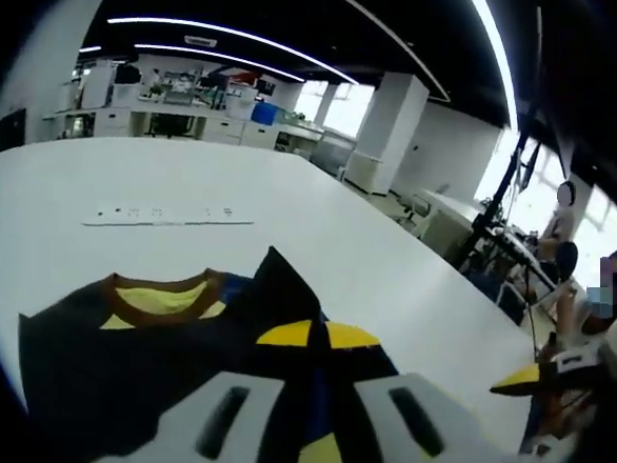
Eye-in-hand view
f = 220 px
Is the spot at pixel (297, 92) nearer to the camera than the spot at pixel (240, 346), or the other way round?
That's the spot at pixel (240, 346).
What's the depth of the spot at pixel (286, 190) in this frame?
It's roughly 1.9 feet from the lens.
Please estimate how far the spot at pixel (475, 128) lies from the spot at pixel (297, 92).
I'd say 16.5 feet.
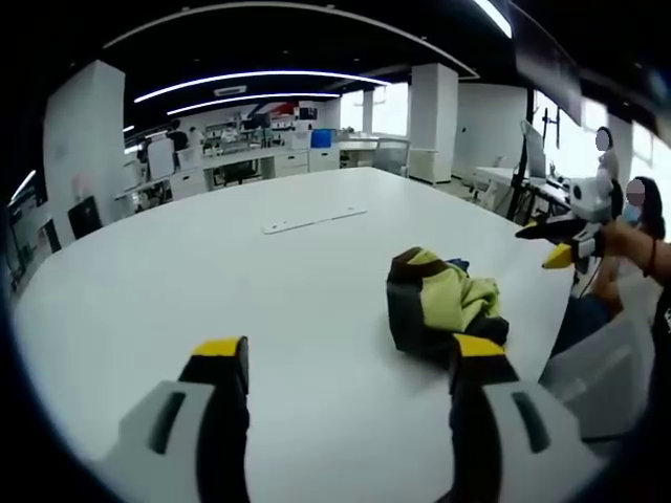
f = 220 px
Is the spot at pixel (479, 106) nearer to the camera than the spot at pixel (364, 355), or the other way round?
That's the spot at pixel (364, 355).
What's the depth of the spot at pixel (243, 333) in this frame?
It's roughly 0.9 feet from the lens.
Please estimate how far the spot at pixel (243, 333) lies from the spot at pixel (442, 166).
I'd say 15.8 feet.
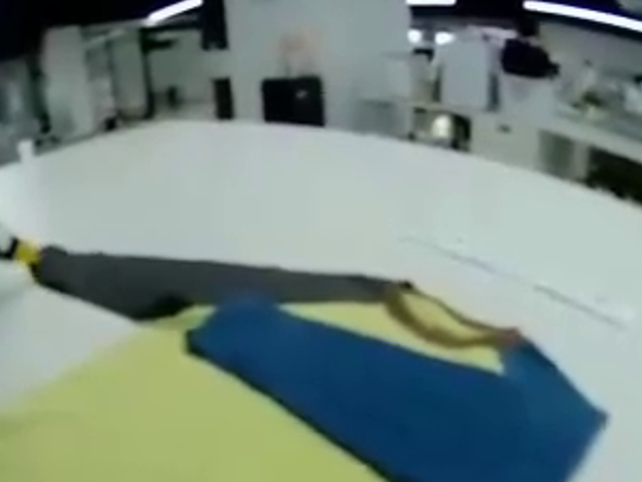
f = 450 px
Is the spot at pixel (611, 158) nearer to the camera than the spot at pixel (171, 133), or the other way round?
That's the spot at pixel (171, 133).
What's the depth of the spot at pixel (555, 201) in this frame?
It's roughly 2.6 feet from the lens.
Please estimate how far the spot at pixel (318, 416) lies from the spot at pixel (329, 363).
I'd say 0.2 feet.
